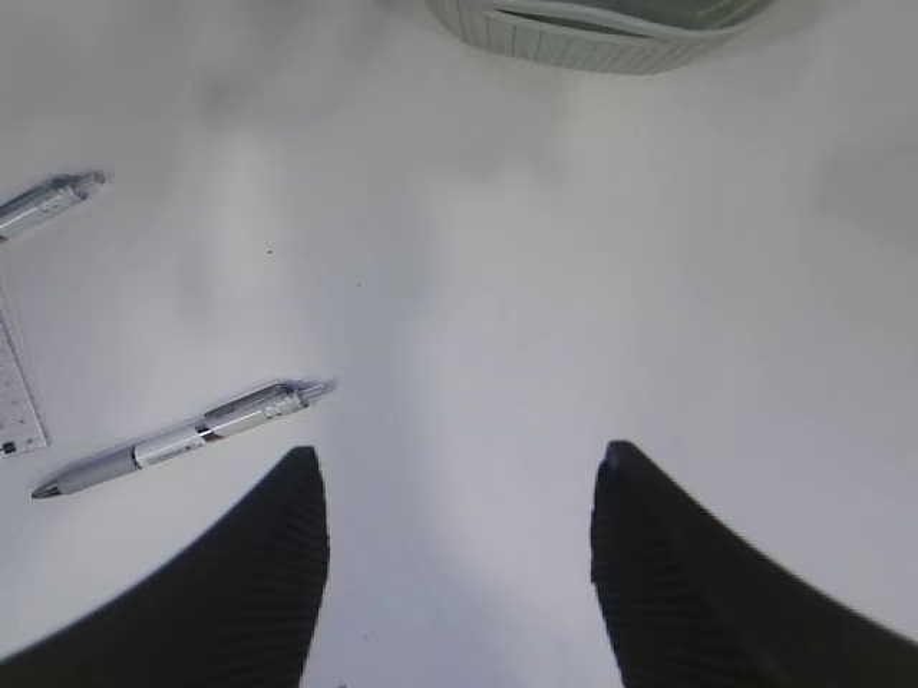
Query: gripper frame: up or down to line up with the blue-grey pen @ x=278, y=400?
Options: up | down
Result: down
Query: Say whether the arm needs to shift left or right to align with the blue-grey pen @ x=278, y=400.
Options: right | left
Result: left
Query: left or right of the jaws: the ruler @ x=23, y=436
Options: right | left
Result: left
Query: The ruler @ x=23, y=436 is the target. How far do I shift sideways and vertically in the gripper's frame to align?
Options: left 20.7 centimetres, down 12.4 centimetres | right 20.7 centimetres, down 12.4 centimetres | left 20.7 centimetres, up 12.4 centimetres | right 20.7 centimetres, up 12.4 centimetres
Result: left 20.7 centimetres, down 12.4 centimetres
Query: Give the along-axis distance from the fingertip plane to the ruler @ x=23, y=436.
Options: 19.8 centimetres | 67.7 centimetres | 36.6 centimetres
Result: 19.8 centimetres
